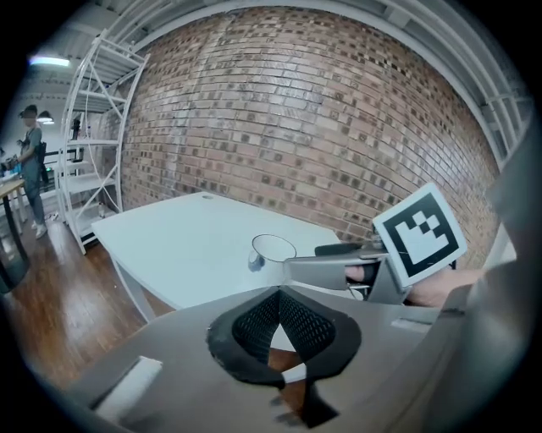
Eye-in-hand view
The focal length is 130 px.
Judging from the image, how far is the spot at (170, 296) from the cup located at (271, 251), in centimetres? 19.4 centimeters.
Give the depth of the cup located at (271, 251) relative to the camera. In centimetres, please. 24.4 centimeters.
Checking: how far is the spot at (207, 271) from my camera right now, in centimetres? 22.6 centimeters.
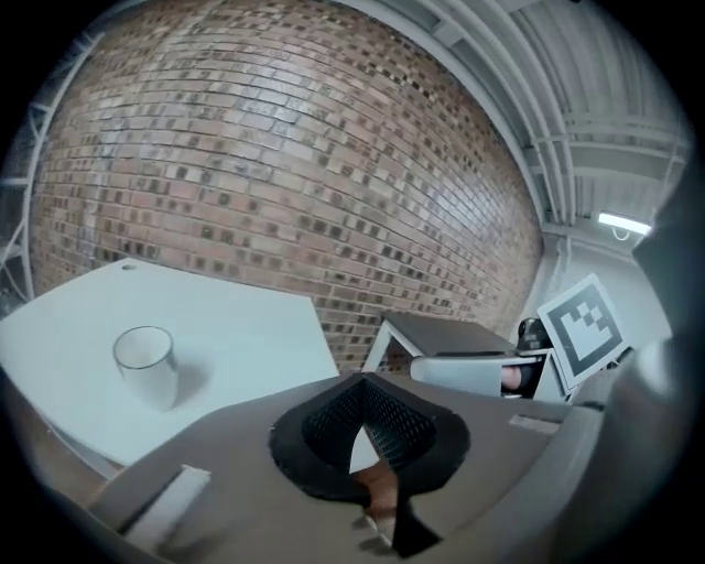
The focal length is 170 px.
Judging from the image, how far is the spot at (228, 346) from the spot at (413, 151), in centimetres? 98.3 centimeters.
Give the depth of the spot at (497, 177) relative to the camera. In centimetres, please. 91.8 centimeters.
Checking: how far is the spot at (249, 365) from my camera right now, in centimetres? 25.9 centimeters.
